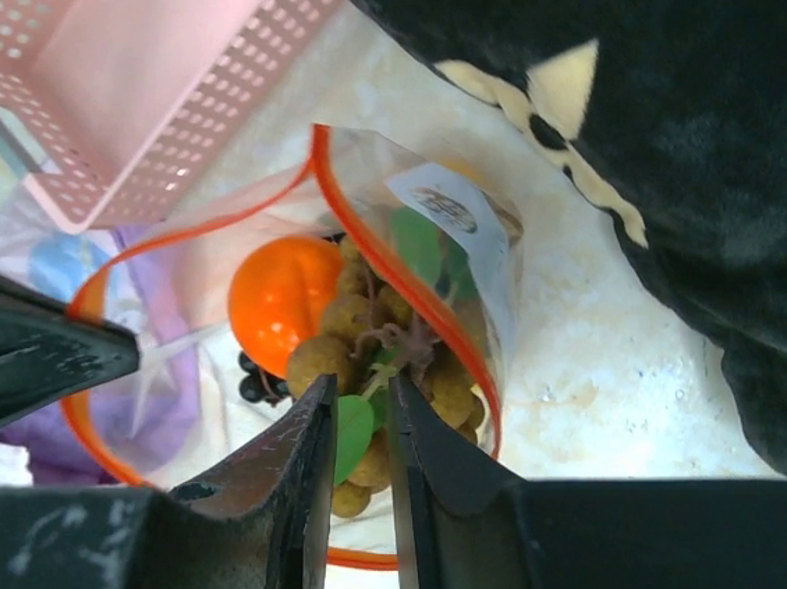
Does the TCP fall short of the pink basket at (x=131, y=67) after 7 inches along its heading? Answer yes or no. yes
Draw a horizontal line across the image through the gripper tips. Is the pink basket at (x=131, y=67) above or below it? above
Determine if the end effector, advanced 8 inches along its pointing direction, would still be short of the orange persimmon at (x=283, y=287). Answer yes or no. no
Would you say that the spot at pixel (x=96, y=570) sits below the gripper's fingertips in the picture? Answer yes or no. yes
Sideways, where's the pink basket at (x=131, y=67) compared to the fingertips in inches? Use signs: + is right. -7.8
